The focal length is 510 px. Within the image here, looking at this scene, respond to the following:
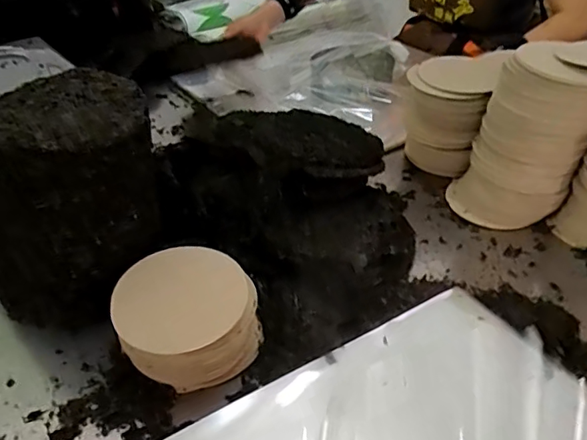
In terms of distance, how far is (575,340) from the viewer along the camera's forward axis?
0.585 meters

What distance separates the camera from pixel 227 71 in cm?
118.5

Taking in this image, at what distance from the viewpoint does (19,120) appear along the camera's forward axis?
53.8 centimetres

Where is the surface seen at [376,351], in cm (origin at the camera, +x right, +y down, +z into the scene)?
(9.4, 14.8, 58.0)

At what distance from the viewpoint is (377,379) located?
0.546 meters

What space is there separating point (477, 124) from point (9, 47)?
0.800 m

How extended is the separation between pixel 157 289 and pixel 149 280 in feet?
0.060

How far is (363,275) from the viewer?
65.0 cm

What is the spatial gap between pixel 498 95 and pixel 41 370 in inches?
26.86

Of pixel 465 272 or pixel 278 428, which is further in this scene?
pixel 465 272

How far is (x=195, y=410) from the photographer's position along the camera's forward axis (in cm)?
52.8

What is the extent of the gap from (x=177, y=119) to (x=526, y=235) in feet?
2.409

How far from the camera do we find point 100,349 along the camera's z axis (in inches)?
23.40

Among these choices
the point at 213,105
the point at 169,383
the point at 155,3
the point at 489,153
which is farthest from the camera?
the point at 155,3

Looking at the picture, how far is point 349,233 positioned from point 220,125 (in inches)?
12.65

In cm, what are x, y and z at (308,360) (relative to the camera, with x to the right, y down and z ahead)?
(1.7, 15.5, 56.7)

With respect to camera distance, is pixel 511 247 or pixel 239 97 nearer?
pixel 511 247

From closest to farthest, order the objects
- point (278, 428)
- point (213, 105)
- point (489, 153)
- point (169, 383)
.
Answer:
point (278, 428)
point (169, 383)
point (489, 153)
point (213, 105)

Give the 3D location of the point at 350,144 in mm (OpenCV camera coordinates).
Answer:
(85, -112, 761)

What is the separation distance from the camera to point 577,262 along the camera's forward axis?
2.320 ft

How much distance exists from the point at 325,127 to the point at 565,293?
0.413 metres

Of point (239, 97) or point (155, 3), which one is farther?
point (155, 3)

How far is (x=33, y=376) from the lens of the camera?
0.568 m
